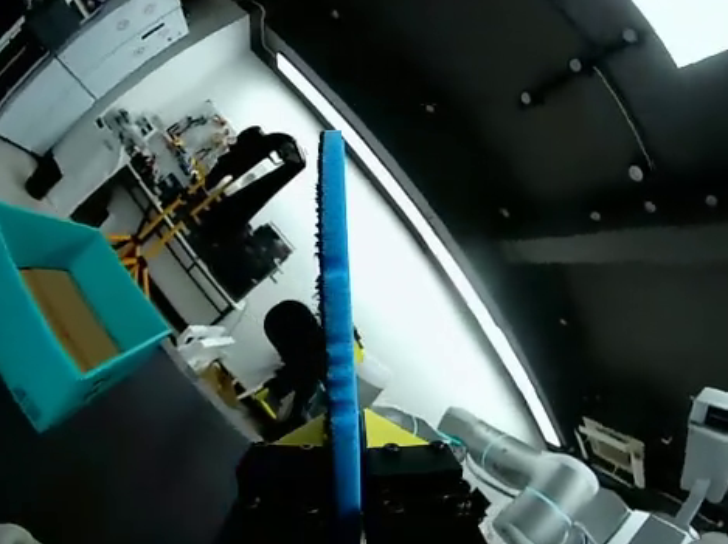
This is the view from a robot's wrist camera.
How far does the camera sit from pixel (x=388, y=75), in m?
2.993
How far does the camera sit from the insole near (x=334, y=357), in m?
0.074
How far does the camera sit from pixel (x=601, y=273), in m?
2.450
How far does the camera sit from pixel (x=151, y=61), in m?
2.133
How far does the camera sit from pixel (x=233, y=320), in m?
2.933
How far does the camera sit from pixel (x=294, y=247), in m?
2.842
